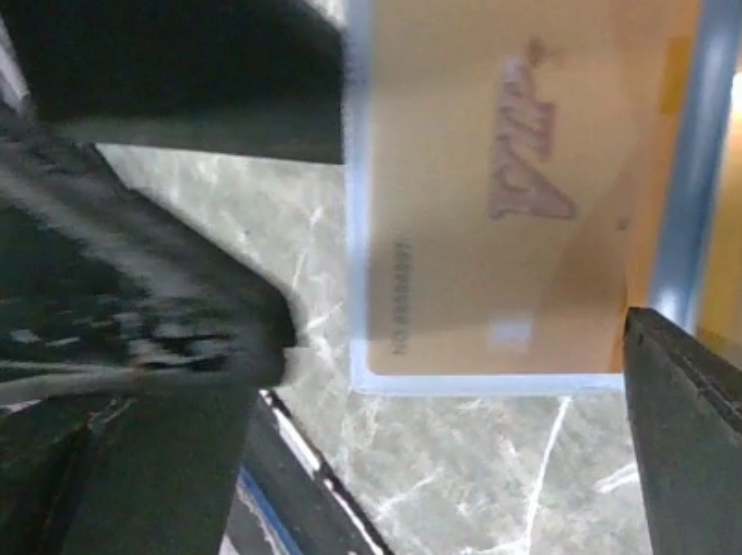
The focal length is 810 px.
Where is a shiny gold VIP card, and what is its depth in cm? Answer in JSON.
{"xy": [533, 15], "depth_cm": 12.4}
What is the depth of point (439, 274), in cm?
14.1
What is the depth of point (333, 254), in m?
0.266
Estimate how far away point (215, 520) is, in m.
0.123
